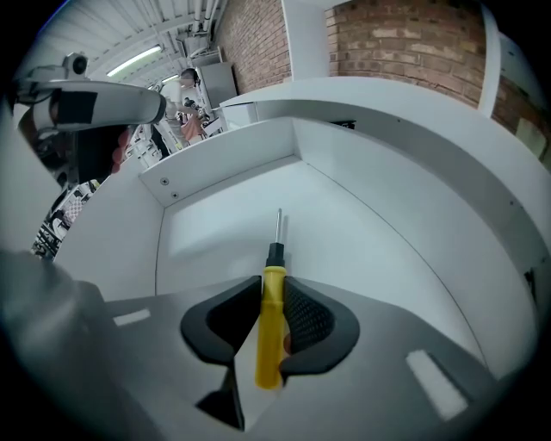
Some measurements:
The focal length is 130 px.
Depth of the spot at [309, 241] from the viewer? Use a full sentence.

From the lens, the spot at [309, 241] is about 135 mm away.

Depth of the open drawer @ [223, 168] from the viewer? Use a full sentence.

From the lens, the open drawer @ [223, 168] is about 219 mm away.

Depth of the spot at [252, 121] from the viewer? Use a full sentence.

From the lens, the spot at [252, 121] is about 207 mm away.

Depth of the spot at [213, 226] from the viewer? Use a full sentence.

From the lens, the spot at [213, 226] is about 166 mm away.

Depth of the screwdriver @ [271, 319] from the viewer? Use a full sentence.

From the lens, the screwdriver @ [271, 319] is about 90 mm away.

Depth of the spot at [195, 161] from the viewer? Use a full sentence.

From the lens, the spot at [195, 161] is about 188 mm away.

